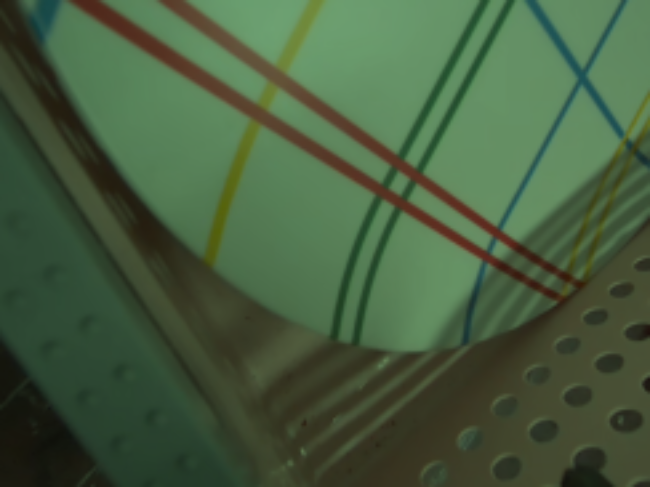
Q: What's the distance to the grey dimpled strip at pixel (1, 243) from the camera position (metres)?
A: The image puts the grey dimpled strip at pixel (1, 243) at a depth of 0.055 metres.
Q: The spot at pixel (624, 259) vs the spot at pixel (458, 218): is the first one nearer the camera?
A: No
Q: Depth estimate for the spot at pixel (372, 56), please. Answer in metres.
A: The spot at pixel (372, 56) has a depth from the camera of 0.107 metres.
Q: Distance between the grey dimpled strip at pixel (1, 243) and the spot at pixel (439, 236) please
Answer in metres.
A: The real-world distance between the grey dimpled strip at pixel (1, 243) and the spot at pixel (439, 236) is approximately 0.109 metres.
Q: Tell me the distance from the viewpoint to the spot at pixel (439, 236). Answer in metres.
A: Along the camera's viewing axis, the spot at pixel (439, 236) is 0.141 metres out.
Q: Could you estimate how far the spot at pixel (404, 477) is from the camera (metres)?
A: Seen from the camera, the spot at pixel (404, 477) lies at a depth of 0.149 metres.
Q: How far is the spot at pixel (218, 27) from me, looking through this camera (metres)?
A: By my estimate, the spot at pixel (218, 27) is 0.090 metres from the camera.
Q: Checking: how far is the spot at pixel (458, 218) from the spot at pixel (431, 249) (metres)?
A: The spot at pixel (431, 249) lies at a distance from the spot at pixel (458, 218) of about 0.012 metres.
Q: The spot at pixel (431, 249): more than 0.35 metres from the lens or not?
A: No
